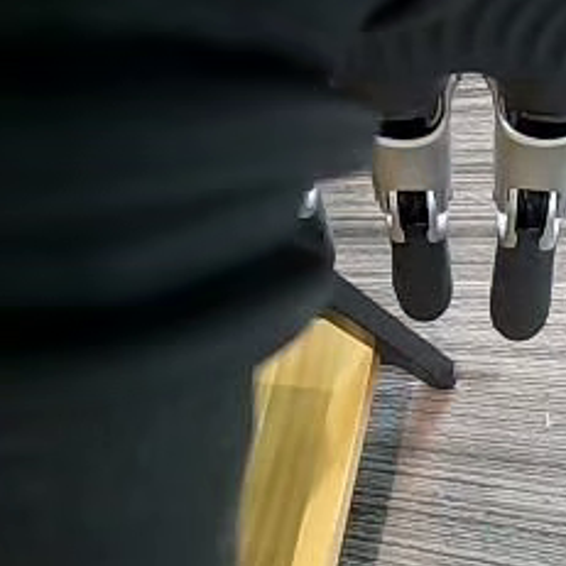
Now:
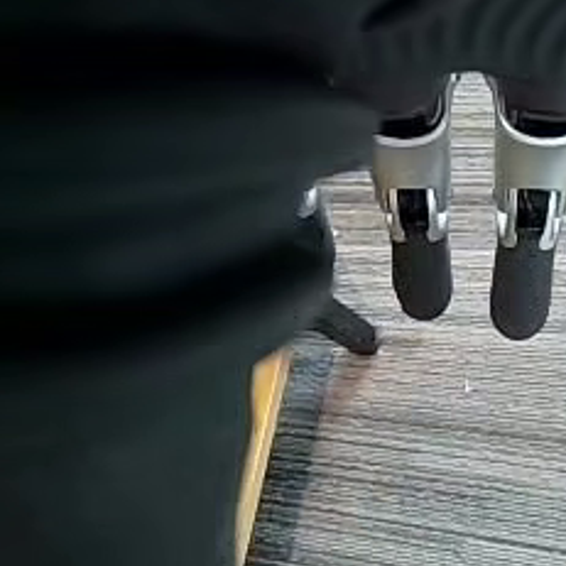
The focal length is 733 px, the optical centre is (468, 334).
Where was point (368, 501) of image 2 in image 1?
[449, 537]
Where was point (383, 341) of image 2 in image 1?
[461, 376]
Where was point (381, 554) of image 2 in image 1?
out of view
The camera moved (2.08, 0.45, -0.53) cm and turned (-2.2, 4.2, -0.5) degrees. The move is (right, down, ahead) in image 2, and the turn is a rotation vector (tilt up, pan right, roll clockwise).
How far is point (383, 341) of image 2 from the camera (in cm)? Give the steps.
Match in image 1: (461, 376)
Lens distortion: small
Without the rotation = (461, 376) rotated by (2.2, -4.2, 0.5) degrees = (407, 348)
Shift in x = 407 - 383 = 24 px
Pixels from centre = 407 - 468 = -61 px
Depth = (focal length * move right - pixels from centre * move ahead) / shift = (733 * 2.08 - (-61) * (-0.53)) / 24 = (1524.64 - 32.33) / 24 = 1492.31 / 24 = 62.2 cm
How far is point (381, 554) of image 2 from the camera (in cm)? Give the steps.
Match in image 1: out of view, so can't triangulate
Depth by eye ≈ 58.3 cm
